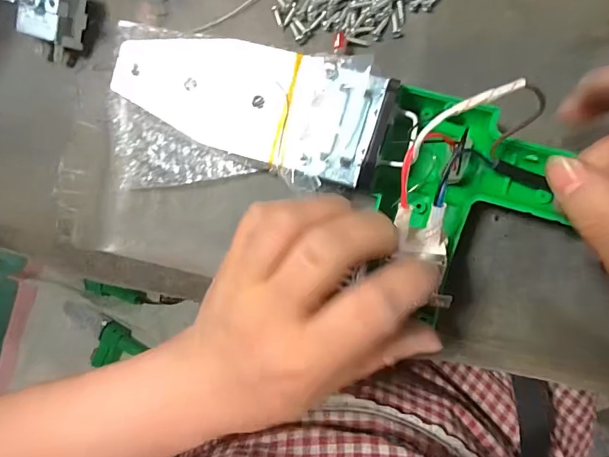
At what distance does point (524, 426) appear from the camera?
0.322m

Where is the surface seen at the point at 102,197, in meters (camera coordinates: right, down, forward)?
(-0.127, -0.020, 0.243)

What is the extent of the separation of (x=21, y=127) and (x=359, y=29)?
22.2 cm

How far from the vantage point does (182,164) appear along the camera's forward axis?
226 millimetres

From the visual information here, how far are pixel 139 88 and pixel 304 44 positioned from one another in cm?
9.8

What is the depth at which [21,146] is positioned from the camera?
0.248 meters

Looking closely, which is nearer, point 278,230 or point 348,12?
point 278,230

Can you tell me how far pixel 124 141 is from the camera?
22.2 centimetres

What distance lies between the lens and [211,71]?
20.8 cm

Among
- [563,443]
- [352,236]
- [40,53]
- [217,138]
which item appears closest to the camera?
[352,236]

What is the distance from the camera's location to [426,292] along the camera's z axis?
0.486 feet

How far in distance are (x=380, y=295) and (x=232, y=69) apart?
144 mm

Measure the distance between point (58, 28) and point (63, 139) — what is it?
0.217 ft

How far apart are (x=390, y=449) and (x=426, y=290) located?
0.457 ft

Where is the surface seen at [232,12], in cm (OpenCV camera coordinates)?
(-4.4, -13.1, 22.5)

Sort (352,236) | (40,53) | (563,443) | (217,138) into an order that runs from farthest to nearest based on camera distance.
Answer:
(563,443) > (40,53) > (217,138) > (352,236)

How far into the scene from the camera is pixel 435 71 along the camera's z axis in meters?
0.219

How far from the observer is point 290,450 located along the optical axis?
0.795 ft

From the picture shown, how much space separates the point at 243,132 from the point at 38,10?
0.463ft

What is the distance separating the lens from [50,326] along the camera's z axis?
1.094 m

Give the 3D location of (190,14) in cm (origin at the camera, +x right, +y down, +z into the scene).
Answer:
(-7.0, -13.1, 22.8)

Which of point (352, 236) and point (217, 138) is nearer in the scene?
point (352, 236)

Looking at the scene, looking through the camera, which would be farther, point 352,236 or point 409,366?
point 409,366
